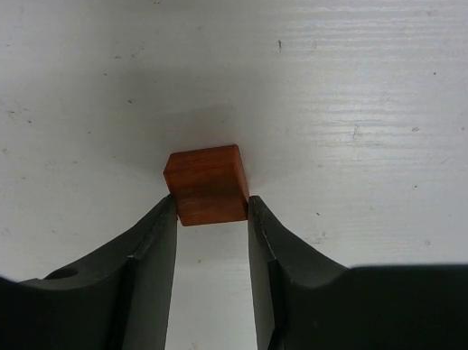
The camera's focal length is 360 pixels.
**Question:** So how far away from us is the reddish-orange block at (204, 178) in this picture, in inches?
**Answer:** 5.6in

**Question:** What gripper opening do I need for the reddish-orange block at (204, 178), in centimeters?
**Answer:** 3.1cm

